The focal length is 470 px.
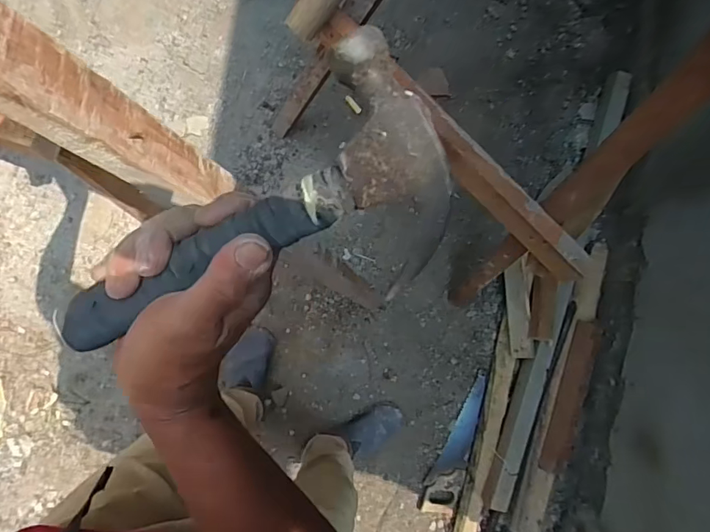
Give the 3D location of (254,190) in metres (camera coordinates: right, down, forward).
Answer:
(-0.275, -0.208, 1.282)

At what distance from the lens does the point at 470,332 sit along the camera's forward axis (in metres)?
1.334

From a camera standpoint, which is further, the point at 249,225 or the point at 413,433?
the point at 413,433

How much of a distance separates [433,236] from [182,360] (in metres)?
1.075

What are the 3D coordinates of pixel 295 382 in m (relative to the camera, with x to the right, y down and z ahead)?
(-0.160, 0.313, 1.259)

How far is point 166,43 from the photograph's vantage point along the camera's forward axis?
4.200 feet

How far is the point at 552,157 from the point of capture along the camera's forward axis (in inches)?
57.42

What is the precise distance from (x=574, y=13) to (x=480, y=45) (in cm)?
40.1

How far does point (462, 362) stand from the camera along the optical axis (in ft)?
4.306

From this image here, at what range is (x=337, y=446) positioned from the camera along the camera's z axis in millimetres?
1117

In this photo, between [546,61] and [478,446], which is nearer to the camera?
[478,446]

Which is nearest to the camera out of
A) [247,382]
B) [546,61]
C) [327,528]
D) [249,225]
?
[249,225]

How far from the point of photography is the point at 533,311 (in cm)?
127.1

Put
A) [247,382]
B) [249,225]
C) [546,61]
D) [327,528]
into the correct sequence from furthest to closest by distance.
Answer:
[546,61], [247,382], [327,528], [249,225]

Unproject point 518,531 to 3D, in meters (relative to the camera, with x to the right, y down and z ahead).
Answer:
(0.449, 0.732, 1.287)

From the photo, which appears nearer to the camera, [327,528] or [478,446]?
[327,528]

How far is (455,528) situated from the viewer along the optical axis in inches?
50.29

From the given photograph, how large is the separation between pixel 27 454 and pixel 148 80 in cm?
104.9

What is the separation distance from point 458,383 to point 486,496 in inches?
12.08

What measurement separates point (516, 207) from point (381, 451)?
796mm

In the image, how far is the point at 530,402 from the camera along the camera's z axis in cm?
127.6

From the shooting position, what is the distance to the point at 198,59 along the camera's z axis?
50.83 inches

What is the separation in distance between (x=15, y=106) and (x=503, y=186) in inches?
26.60
